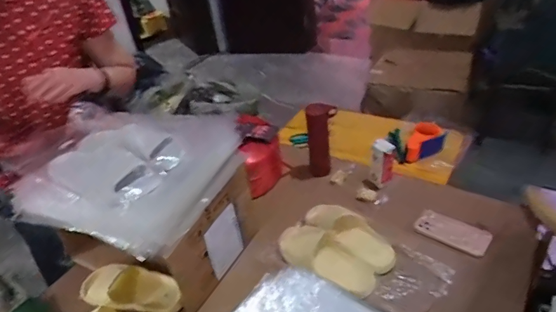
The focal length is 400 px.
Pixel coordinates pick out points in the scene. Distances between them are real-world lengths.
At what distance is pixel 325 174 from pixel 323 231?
303 millimetres

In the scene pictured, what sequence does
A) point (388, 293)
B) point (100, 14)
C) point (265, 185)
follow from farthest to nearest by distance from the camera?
point (265, 185)
point (100, 14)
point (388, 293)

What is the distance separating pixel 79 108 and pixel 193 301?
20.04 inches

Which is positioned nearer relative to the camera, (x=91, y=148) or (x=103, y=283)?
(x=91, y=148)

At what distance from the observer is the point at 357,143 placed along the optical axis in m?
1.274

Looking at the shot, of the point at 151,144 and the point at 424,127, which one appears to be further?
the point at 424,127

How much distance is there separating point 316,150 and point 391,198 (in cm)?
24.6

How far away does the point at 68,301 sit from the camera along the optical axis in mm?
948

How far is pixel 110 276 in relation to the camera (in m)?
0.875

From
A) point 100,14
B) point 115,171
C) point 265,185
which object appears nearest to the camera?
point 115,171

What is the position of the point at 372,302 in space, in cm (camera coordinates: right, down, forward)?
(17.8, 27.7, 76.6)

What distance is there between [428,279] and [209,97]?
3.299ft

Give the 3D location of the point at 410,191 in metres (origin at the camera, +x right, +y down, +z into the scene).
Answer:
(0.330, 0.089, 1.006)

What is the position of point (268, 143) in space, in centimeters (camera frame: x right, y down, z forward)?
(-2.7, -3.6, 112.1)

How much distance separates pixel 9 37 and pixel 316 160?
80.7 cm

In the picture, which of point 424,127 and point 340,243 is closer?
point 340,243

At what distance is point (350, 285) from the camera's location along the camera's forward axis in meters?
0.861

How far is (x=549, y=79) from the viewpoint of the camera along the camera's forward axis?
177.3 cm

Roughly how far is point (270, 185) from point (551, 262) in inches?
27.67

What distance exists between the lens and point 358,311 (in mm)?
744

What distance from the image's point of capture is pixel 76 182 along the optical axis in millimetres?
734

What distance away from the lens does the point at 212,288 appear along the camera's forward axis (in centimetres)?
88.2

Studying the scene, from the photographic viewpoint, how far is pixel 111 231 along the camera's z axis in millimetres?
732
